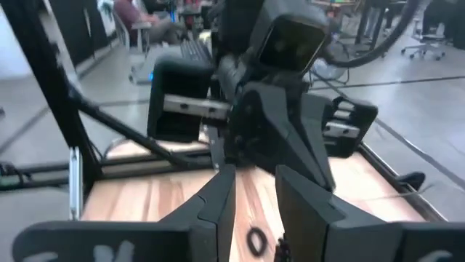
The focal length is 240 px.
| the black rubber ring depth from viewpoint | 17.1 inches. |
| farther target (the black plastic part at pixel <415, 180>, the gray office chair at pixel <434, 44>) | The gray office chair. |
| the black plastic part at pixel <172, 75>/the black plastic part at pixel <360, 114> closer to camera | The black plastic part at pixel <172, 75>. |
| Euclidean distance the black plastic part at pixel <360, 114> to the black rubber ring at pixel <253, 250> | 13.4 inches. |
